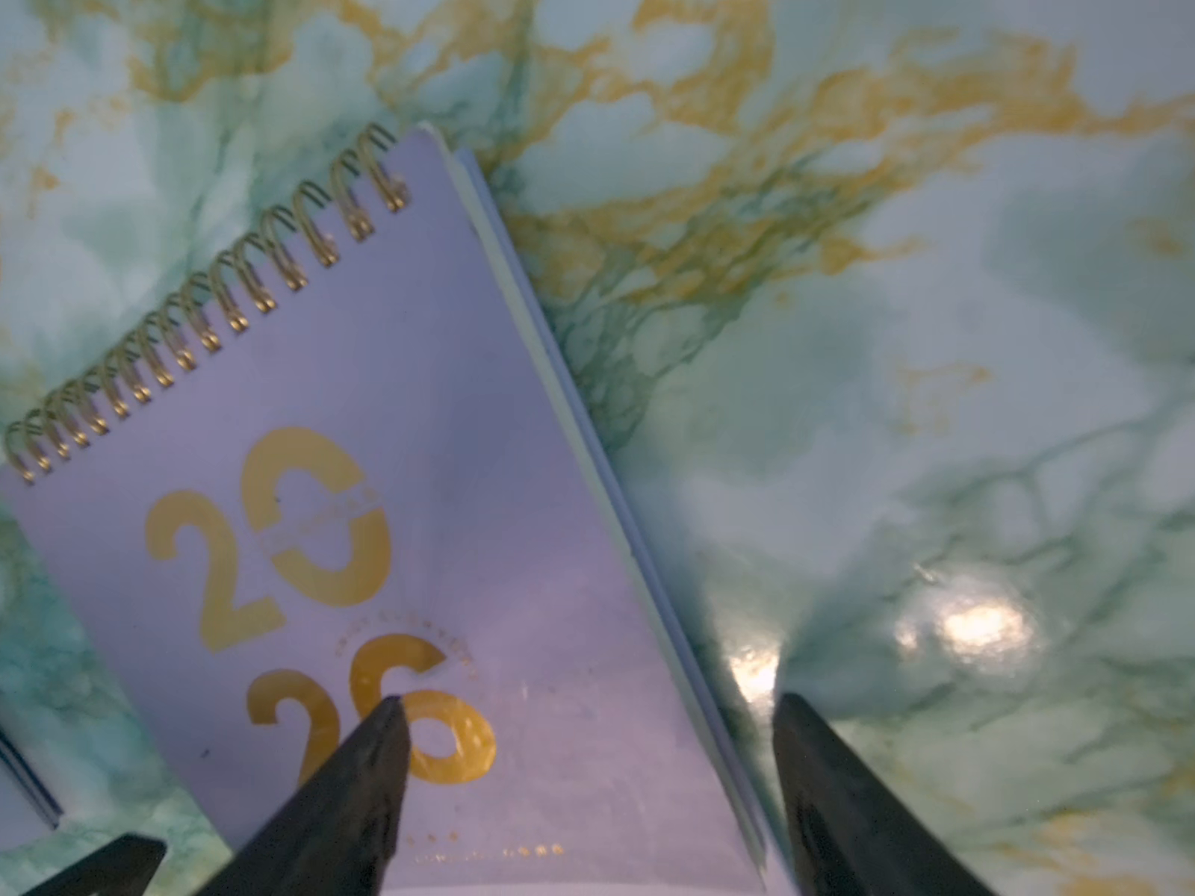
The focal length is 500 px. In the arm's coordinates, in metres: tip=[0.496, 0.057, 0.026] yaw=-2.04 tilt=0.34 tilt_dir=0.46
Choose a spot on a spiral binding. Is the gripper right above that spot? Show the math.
Spiral binding: pixel (69, 408)
Going straight down, the gripper lands at: (589, 699)
Offset right in the picture ≈ -0.135 m
Offset up in the picture ≈ 0.048 m
Picture right, in the arm's axes = (cos(yaw), sin(yaw)) = (cos(-2.04), sin(-2.04)) = (-0.452, -0.892)
Picture up, in the arm's axes = (-sin(yaw), cos(yaw)) = (0.892, -0.452)
Move = offset right * picture right + offset up * picture up = -0.135 * (-0.452, -0.892) + 0.048 * (0.892, -0.452) = (0.104, 0.099) m
Goal = tip + move = (0.496, 0.057) + (0.104, 0.099) = (0.600, 0.156) m
Distance to move = sqrt(0.104^2 + 0.099^2) = 0.144 m
Lined up (within 0.02 m)? 0.144 >= 0.02, so no
